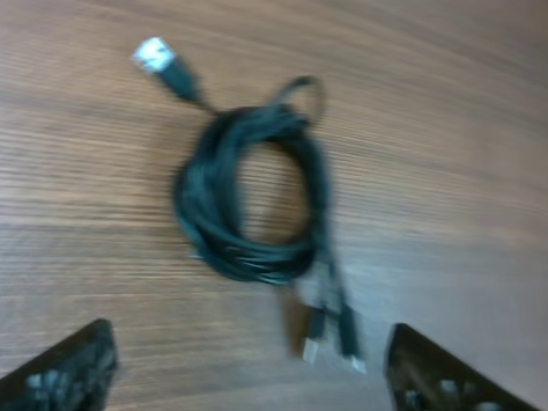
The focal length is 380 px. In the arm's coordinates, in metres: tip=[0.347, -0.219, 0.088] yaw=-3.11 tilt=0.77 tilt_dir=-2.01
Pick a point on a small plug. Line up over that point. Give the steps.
Small plug: pixel (317, 313)
Going straight down, the gripper lands at: (173, 318)
Gap right in the image ≈ 0.081 m
Gap up in the image ≈ 0.001 m
Image right, in the arm's axes = (cos(yaw), sin(yaw)) = (cos(-3.11), sin(-3.11)) = (-1.000, -0.032)
Image up, in the arm's axes = (-sin(yaw), cos(yaw)) = (0.032, -1.000)
Move = gap right * image right + gap up * image up = 0.081 * (-1.000, -0.032) + 0.001 * (0.032, -1.000) = (-0.081, -0.004) m
New position = tip + move = (0.347, -0.219) + (-0.081, -0.004) = (0.266, -0.223) m
Length of the move = sqrt((-0.081)^2 + (-0.004)^2) = 0.081 m
Lined up to begin with (within 0.02 m)? 0.081 >= 0.02, so no
